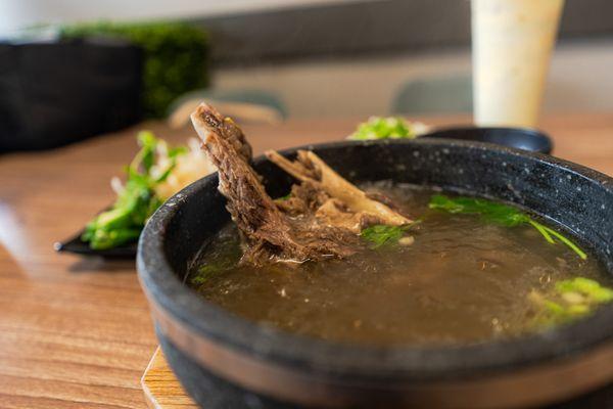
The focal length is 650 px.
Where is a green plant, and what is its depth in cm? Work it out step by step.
Pixel: (159, 57)
Edge pixels: (64, 26), (207, 81)
Span in the image = sqrt((207 - 64)^2 + (81 - 26)^2) = 153 px
Actual span ≈ 24.2 cm
Distance from the camera = focal length * actual span / span in the image = 650 * 24.2 / 153 = 102.8 cm
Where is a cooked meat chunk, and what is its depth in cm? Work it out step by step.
Pixel: (258, 206)
Edge pixels: (191, 116), (316, 259)
Span in the image = sqrt((316 - 191)^2 + (259 - 116)^2) = 190 px
Actual span ≈ 8.4 cm
Distance from the camera = focal length * actual span / span in the image = 650 * 8.4 / 190 = 28.7 cm
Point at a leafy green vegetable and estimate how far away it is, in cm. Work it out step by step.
Pixel: (499, 217)
Edge pixels: (433, 196), (586, 256)
Span in the image = sqrt((586 - 433)^2 + (256 - 196)^2) = 164 px
Actual span ≈ 7.8 cm
Distance from the camera = focal length * actual span / span in the image = 650 * 7.8 / 164 = 30.9 cm
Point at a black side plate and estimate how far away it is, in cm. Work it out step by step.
Pixel: (88, 251)
Edge pixels: (53, 244), (135, 253)
Span in the image = sqrt((135 - 53)^2 + (253 - 244)^2) = 82 px
Actual span ≈ 4.5 cm
Distance from the camera = focal length * actual span / span in the image = 650 * 4.5 / 82 = 35.7 cm
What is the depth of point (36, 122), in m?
0.655
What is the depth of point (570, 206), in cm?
27.8
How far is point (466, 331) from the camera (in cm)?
22.6
